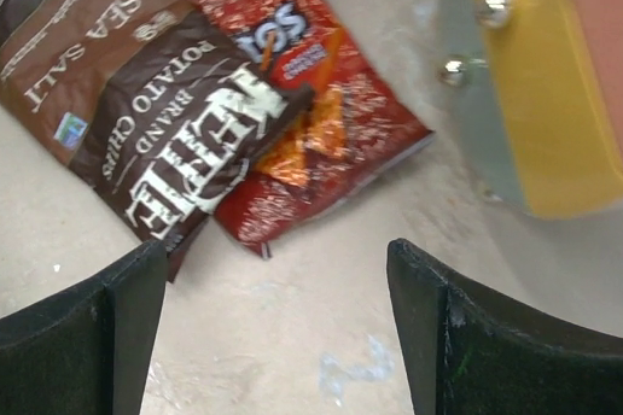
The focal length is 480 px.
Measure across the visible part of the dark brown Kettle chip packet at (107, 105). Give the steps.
Real size: about 15.9 cm
Edge pixels: (62, 163), (188, 4)
Size in the image = sqrt((188 - 62)^2 + (163 - 4)^2) = 203 px
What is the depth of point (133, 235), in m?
0.374
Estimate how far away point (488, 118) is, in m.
0.300
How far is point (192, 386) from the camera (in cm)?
35.0
